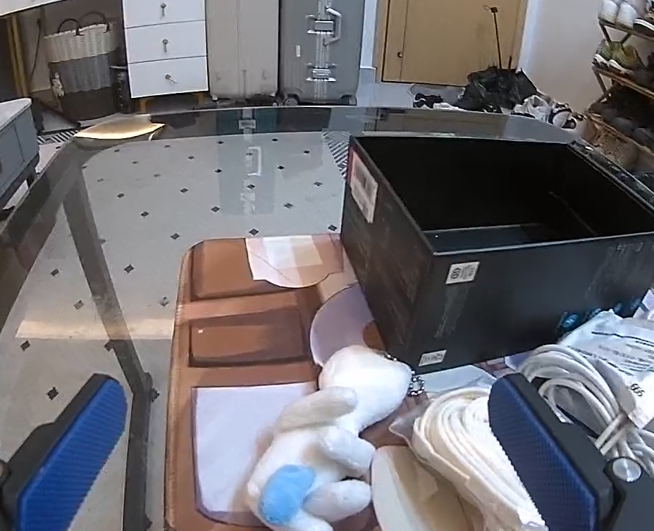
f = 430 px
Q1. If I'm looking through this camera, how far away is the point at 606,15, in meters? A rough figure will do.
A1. Roughly 1.22 meters.

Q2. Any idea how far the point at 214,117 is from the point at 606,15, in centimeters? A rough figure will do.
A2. Approximately 164 centimeters.

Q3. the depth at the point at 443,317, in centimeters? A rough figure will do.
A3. The point at 443,317 sits about 18 centimeters away.

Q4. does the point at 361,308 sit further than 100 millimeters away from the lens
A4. yes

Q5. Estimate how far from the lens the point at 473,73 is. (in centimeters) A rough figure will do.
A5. Around 213 centimeters.

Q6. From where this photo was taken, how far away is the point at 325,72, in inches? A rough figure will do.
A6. The camera is 66 inches from the point at 325,72.

